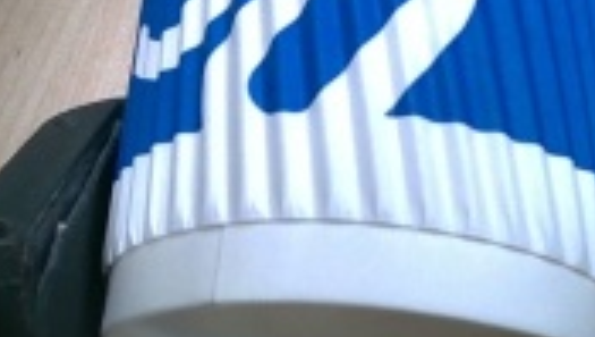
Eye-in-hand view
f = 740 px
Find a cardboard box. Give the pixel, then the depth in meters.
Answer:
I can't see the cardboard box here.
Estimate how far from the lens the surface at (372, 199) is. Answer in meters. Use a full sentence.
Answer:
The surface at (372, 199) lies at roughly 0.058 m from the camera.
Where in the image do you see the cup, and how far from the camera (in meters)?
Answer:
(368, 39), 0.062 m
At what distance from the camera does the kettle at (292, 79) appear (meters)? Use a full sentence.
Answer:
I don't see any kettle in this image.
How far from the camera would you say the surface at (253, 328) is (meters)? Use a full sentence.
Answer:
In this image, the depth of the surface at (253, 328) is roughly 0.067 m.
